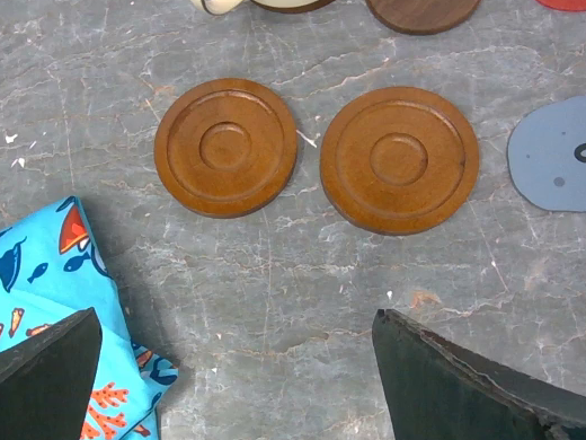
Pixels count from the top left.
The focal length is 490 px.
* **the ringed brown coaster near (419, 14) depth along approach from the fingertips:** 11.6 inches
* **fingertips → the blue-grey coaster near (575, 139):** 12.5 inches
* **fingertip-to-ringed brown coaster near (419, 14) lateral offset:** 5.4 inches right
